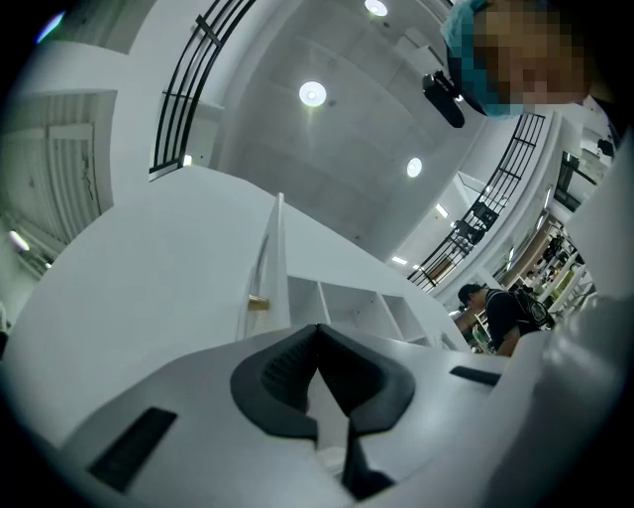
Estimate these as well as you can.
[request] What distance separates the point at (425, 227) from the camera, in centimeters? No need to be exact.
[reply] About 521 centimeters
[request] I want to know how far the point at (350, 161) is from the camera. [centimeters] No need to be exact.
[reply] About 390 centimeters
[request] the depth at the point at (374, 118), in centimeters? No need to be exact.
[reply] About 313 centimeters
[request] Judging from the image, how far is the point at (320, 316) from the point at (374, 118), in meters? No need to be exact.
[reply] About 4.94 meters
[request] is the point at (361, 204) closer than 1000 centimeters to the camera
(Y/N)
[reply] Y
